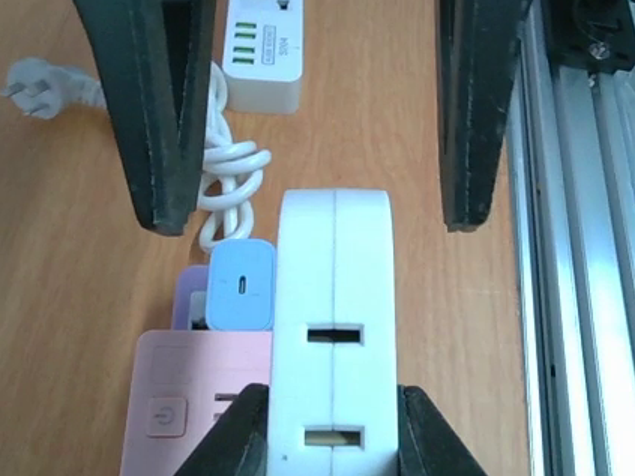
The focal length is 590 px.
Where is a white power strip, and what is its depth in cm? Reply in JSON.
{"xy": [267, 33], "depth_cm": 37.2}
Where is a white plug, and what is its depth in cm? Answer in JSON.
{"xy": [41, 89], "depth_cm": 32.5}
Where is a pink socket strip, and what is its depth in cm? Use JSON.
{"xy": [170, 433], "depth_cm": 18.7}
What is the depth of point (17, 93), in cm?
32.7
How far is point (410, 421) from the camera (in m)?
0.08
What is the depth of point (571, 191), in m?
0.38
